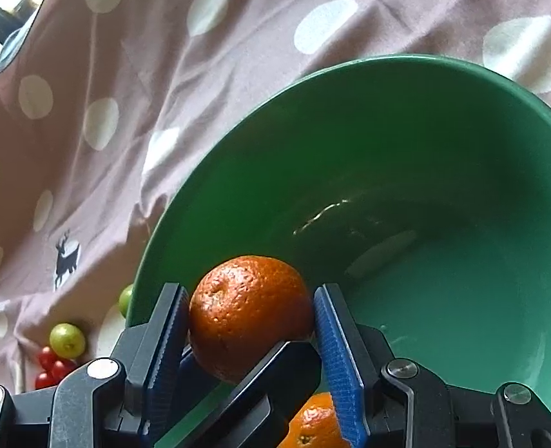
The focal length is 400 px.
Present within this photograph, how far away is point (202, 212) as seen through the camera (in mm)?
207

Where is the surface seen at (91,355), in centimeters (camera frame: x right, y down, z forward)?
(-16.9, 12.6, 32.9)

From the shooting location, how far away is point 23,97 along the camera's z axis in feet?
1.650

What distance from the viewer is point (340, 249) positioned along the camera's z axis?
216mm

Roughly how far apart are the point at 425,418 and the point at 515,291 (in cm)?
11.2

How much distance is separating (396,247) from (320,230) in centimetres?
4.5

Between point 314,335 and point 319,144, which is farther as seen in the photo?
point 319,144

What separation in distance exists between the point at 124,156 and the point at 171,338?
377 millimetres

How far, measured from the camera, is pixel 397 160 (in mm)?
190

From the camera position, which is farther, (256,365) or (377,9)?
(377,9)

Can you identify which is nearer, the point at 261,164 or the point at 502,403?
the point at 502,403

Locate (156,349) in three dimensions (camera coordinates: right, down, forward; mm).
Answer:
(-27, 29, 87)

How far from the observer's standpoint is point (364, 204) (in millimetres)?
208

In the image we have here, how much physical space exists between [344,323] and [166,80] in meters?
0.399

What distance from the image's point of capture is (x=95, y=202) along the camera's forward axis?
17.10 inches

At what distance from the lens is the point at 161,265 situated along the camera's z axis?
0.648ft

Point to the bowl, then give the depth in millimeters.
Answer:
[446,201], 182 millimeters

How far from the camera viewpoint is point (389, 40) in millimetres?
260
